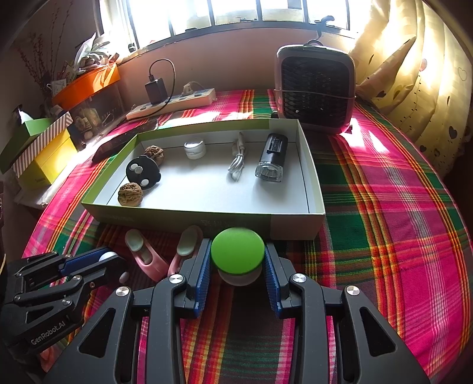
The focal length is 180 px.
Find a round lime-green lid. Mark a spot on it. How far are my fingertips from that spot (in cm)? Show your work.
Where the fingertips would meet: at (236, 248), depth ≈ 12.9 cm
Round lime-green lid: at (237, 250), depth ≈ 10.5 cm
Ahead = object depth - fingertip depth = 10.5 - 12.9 = -2.4 cm
Right of the fingertips ≈ 0.0 cm
Down from the fingertips ≈ -0.6 cm
Distance = sqrt(ahead^2 + right^2 + down^2) = sqrt((-2.4)^2 + 0.0^2 + (-0.6)^2) = 2.5 cm
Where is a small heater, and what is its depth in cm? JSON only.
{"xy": [314, 80], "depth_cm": 18.4}
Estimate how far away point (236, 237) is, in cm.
11.0
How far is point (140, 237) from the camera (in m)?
0.131
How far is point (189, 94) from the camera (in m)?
0.397
